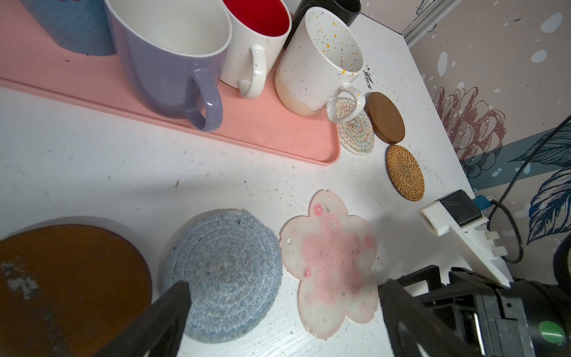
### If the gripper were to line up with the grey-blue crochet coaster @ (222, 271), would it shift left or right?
left

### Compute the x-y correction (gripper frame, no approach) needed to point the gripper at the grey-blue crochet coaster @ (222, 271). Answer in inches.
2.2 in left, 2.7 in down

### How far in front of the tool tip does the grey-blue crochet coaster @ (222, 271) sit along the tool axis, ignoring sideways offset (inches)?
approx. 2.6 in

